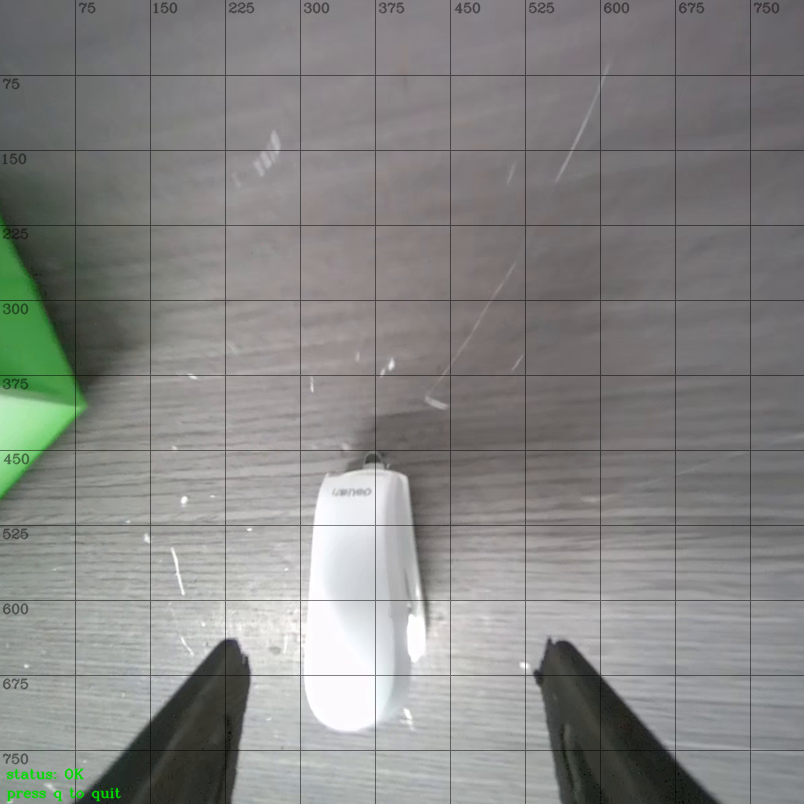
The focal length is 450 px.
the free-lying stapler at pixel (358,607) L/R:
left
